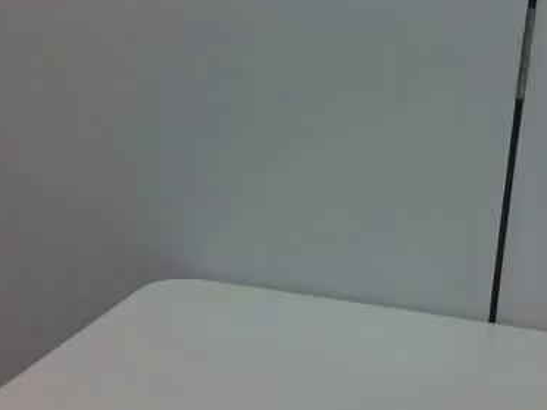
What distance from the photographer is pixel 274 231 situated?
51.4cm

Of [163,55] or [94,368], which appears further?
[163,55]

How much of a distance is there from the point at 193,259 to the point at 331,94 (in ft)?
0.429

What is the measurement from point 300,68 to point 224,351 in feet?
0.524

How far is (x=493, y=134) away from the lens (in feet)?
1.528

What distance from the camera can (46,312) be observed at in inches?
22.35

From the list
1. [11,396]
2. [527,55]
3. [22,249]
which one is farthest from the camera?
[22,249]

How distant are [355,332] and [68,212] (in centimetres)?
19.6

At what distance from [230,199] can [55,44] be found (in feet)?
0.450

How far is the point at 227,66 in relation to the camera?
49.8 centimetres

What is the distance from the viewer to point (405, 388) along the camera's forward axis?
400mm

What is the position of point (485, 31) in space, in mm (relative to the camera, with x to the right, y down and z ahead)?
(109, -89, 454)

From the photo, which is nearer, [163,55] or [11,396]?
[11,396]

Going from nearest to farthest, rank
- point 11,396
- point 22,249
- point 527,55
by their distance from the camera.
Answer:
1. point 11,396
2. point 527,55
3. point 22,249

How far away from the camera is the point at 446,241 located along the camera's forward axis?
19.16 inches

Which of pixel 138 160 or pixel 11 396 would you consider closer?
pixel 11 396

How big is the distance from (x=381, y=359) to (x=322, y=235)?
0.317 ft

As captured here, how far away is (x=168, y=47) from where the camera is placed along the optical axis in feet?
1.656

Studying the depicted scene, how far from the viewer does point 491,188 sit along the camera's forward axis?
1.551 feet

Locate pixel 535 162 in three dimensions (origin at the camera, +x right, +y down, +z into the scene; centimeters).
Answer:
(13.6, -2.2, 46.4)

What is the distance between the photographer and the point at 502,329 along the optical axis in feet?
1.580

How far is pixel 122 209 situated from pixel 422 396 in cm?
22.5

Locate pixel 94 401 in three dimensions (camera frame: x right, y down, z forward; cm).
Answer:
(-7.3, 8.0, 37.2)
